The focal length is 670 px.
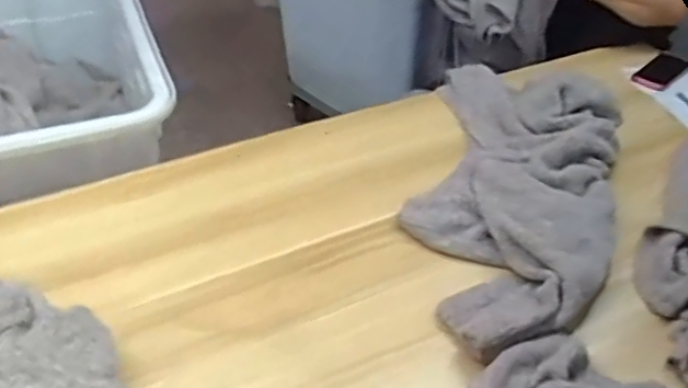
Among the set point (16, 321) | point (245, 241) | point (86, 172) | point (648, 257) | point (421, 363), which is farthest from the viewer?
point (86, 172)

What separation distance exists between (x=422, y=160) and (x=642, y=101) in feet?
1.614

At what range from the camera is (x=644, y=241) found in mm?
1062

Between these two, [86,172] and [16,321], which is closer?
[16,321]

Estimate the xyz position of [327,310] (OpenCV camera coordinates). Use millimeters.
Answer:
(-25, 170, 982)

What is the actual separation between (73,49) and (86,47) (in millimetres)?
30

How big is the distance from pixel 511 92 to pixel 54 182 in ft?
2.938

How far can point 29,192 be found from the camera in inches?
49.60

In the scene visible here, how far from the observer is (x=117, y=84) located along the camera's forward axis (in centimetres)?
170.5

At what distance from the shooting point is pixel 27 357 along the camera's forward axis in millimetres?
689

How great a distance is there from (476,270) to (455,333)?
0.131 metres

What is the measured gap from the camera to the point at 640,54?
1.620 meters

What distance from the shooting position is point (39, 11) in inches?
65.02

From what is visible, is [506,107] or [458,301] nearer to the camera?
[458,301]

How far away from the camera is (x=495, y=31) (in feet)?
5.468

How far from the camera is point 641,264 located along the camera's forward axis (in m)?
1.025

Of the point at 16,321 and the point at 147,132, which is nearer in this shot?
the point at 16,321

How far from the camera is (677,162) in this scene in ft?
4.161

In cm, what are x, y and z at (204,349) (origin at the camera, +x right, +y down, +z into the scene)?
(-18.8, 20.9, 90.5)

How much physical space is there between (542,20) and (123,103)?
1048 millimetres

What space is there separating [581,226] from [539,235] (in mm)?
93

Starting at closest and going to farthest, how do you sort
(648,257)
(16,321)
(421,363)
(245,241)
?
(16,321)
(421,363)
(648,257)
(245,241)

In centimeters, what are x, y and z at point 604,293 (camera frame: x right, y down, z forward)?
(38.4, 14.6, 99.3)
